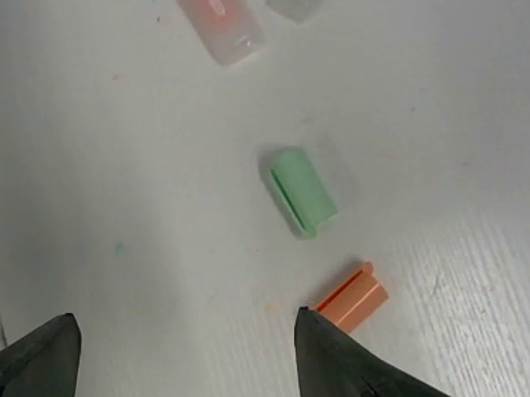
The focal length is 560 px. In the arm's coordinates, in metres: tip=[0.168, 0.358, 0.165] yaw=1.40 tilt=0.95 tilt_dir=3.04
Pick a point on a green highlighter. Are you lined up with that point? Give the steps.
Green highlighter: at (299, 189)
Where the gripper would land, going straight down: (225, 305)
Gap right in the image ≈ 0.039 m
Gap up in the image ≈ 0.056 m
Image right, in the arm's axes = (cos(yaw), sin(yaw)) = (cos(1.40), sin(1.40)) = (0.170, 0.985)
Image up, in the arm's axes = (-sin(yaw), cos(yaw)) = (-0.985, 0.170)
Move = gap right * image right + gap up * image up = 0.039 * (0.170, 0.985) + 0.056 * (-0.985, 0.170) = (-0.049, 0.048) m
Target = tip + move = (0.168, 0.358) + (-0.049, 0.048) = (0.119, 0.406) m
Length of the move = sqrt((-0.049)^2 + 0.048^2) = 0.069 m
Lined up (within 0.02 m)? 0.069 >= 0.02, so no
